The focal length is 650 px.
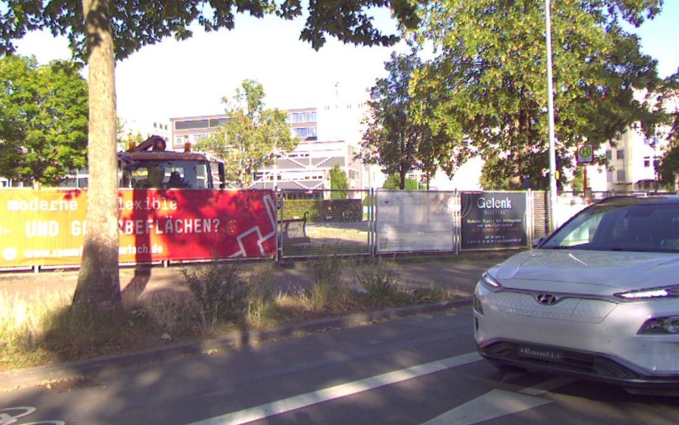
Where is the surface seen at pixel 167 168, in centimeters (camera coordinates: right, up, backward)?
(-413, 100, -1517)

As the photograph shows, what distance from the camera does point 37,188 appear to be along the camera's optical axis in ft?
38.0

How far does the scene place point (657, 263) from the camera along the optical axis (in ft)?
16.8

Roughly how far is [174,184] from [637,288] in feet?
32.0

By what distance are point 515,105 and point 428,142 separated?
4.07m

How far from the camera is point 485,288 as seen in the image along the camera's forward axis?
5.82m

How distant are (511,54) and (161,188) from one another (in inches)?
479

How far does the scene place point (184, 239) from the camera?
13.1m

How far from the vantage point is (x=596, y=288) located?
5.04m

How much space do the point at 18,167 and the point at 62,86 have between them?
444cm

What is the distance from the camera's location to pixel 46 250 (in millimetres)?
11634

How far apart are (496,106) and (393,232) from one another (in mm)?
7669

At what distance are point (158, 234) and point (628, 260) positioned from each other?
9517 millimetres

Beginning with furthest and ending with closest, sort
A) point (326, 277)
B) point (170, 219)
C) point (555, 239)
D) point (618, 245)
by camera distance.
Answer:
1. point (170, 219)
2. point (326, 277)
3. point (555, 239)
4. point (618, 245)

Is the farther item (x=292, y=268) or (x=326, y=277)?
(x=292, y=268)

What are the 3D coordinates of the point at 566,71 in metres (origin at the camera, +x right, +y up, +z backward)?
(6.90, 4.24, -21.37)

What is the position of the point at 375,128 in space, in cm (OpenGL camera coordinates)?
(165, 403, -3263)

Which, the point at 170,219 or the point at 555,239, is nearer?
the point at 555,239

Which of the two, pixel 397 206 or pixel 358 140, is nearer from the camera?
pixel 397 206

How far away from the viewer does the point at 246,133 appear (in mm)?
35215

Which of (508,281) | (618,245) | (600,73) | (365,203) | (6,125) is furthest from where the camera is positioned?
(6,125)

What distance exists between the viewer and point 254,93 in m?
35.4

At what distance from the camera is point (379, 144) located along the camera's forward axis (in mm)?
32517
